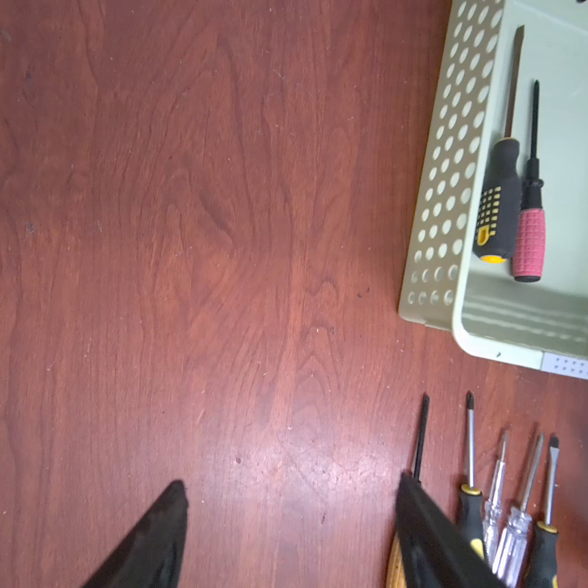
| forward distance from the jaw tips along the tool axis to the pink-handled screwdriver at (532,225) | 21 centimetres. |
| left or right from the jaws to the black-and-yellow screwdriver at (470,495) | Right. |
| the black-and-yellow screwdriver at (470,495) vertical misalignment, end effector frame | 17 centimetres down. |
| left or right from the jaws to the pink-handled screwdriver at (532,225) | Right. |
